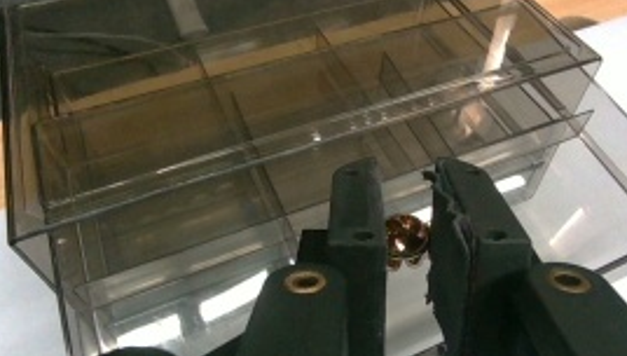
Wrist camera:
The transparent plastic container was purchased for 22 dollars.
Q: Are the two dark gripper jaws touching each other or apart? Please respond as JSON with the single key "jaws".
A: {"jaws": "apart"}
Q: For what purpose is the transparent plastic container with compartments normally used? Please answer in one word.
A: Storage
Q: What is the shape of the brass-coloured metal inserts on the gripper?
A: Circular
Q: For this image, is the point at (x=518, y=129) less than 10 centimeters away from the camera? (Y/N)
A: N
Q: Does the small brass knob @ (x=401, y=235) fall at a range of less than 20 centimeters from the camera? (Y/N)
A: Y
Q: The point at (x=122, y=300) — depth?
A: 18.8 centimeters
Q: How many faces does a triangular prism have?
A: Five faces
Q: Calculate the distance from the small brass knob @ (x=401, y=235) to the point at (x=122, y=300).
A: 12.2 centimeters
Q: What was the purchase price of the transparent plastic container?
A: The transparent plastic container was purchased for 22 dollars.
